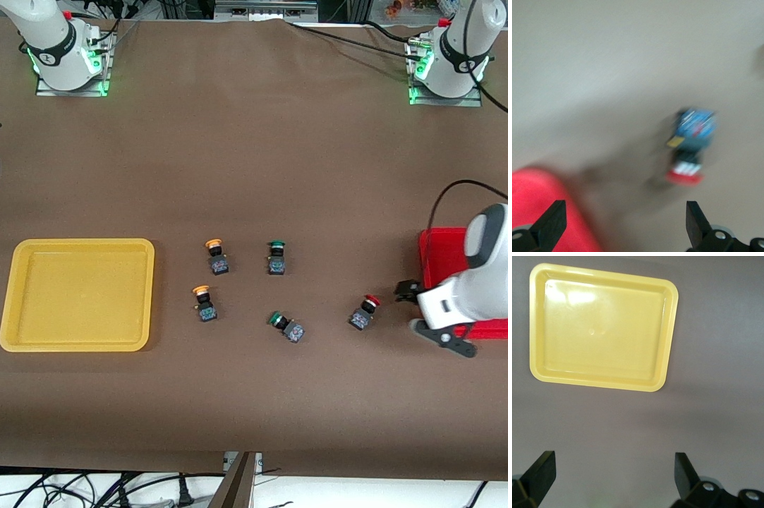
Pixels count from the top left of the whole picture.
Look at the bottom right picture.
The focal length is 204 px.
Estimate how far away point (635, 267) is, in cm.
47.0
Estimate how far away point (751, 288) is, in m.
0.49
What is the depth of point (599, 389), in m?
0.53
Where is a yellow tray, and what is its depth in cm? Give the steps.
Location: (600, 329)
Opposite edges: (529, 320), (671, 339)
Apparent size = sqrt((671 - 529)**2 + (339 - 320)**2) = 143 px
Real size ~ 33.7 cm
Distance = focal length * real size / apparent size = 204 * 33.7 / 143 = 48.1 cm
